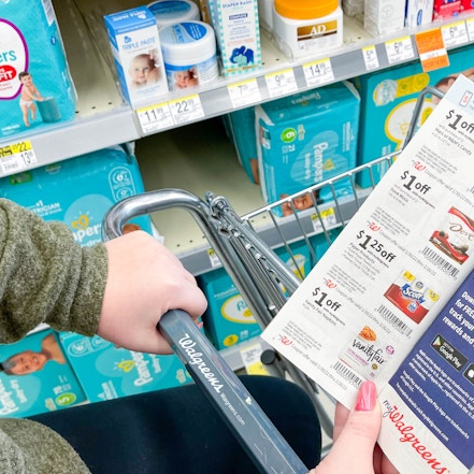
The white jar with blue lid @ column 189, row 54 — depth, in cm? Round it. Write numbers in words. ninety-nine centimetres
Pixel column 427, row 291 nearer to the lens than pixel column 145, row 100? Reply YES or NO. YES
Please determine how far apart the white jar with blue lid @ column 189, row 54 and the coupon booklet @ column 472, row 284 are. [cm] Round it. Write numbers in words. fifty centimetres
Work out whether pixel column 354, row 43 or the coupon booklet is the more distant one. pixel column 354, row 43
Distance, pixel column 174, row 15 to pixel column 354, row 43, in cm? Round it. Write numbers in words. twenty-one centimetres
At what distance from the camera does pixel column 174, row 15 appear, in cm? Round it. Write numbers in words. one hundred four centimetres
